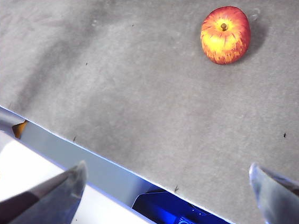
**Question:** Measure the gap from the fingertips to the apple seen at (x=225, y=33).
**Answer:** Approx. 9.6 inches.

